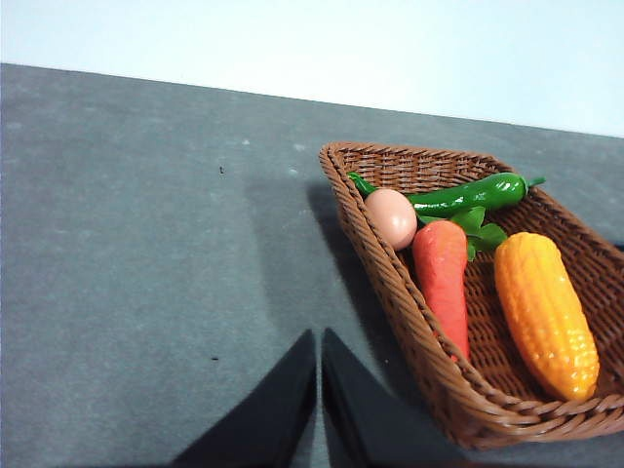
Operator: To get the tool pointing straight at the brown wicker basket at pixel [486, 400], which way do I go and by how much?
A) left: 6.9cm, then up: 6.1cm B) left: 6.9cm, then down: 6.1cm C) right: 6.9cm, then down: 6.1cm D) right: 6.9cm, then up: 6.1cm
Robot: C
Operator: Which of the green chili pepper and the carrot sits nearer to my fingertips?
A) the carrot B) the green chili pepper
Robot: A
Operator: Looking down the gripper's axis, how far ahead of the tips is the brown wicker basket?
A) 1.5cm B) 3.2cm C) 2.2cm D) 4.7cm
Robot: D
